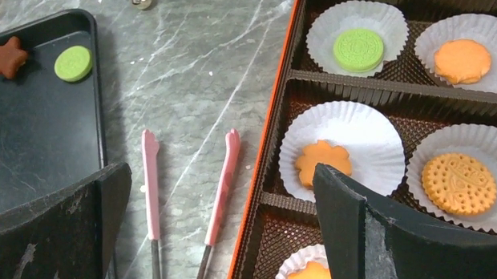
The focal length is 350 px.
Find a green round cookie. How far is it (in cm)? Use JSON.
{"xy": [359, 46], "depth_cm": 31.8}
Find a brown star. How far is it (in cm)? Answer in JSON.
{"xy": [10, 55], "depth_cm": 39.6}
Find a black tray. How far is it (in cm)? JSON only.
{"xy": [14, 130], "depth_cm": 37.7}
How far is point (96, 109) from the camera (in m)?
0.34
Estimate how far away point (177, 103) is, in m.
0.35
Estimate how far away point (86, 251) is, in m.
0.11
